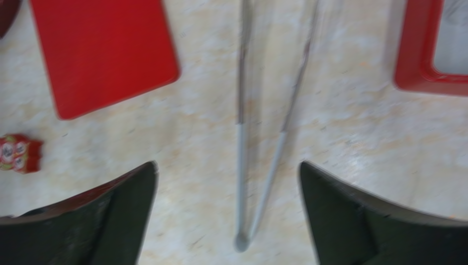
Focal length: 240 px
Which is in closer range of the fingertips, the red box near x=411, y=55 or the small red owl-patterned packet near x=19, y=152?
the red box

